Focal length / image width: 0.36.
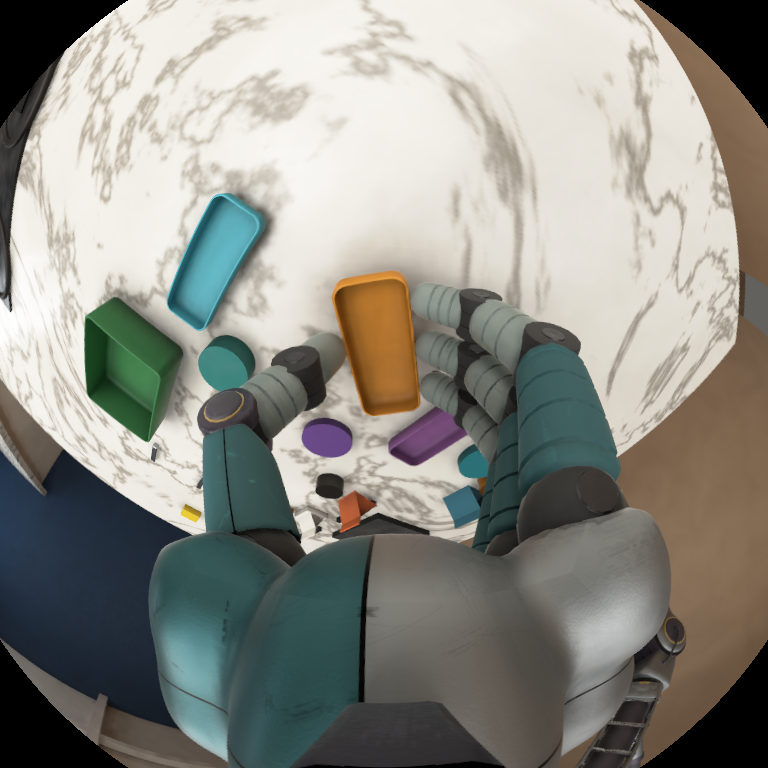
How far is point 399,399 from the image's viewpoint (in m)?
0.249

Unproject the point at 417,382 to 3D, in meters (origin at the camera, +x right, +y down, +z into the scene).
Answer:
(0.026, -0.001, 0.218)

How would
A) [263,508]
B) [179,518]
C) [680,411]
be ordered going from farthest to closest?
[680,411]
[179,518]
[263,508]

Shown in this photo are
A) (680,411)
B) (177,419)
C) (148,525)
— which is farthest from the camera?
(148,525)

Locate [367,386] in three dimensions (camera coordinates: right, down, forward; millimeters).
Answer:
(-14, 2, 240)

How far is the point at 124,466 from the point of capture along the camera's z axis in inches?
16.04

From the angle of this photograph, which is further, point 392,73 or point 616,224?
point 616,224

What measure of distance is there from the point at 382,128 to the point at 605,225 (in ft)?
0.682

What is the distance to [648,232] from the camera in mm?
160

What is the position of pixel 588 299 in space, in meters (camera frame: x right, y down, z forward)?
(0.202, -0.083, 0.214)

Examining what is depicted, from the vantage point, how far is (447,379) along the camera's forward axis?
0.208m

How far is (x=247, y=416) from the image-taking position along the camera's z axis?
0.122m

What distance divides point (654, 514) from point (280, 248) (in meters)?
2.634

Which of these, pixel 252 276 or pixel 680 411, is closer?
pixel 252 276

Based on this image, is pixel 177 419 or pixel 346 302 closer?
pixel 346 302

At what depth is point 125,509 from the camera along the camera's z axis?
6.924 feet

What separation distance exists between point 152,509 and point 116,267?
71.1 cm

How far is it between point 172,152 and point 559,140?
0.315 metres

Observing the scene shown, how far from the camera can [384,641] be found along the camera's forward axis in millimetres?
23

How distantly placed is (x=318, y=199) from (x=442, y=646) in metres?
0.230

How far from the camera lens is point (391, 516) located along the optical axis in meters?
0.457

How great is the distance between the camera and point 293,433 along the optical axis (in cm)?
31.9
